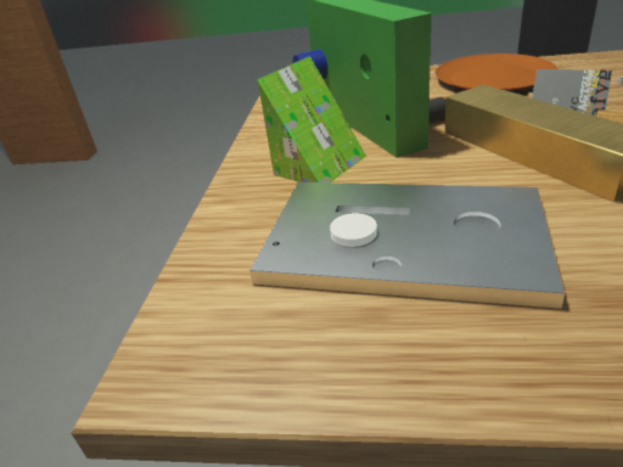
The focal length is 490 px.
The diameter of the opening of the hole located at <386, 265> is 2.1cm.
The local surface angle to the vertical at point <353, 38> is 0°.
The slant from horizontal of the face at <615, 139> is 0°.
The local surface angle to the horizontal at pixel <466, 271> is 0°.
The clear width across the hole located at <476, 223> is 3.5cm.
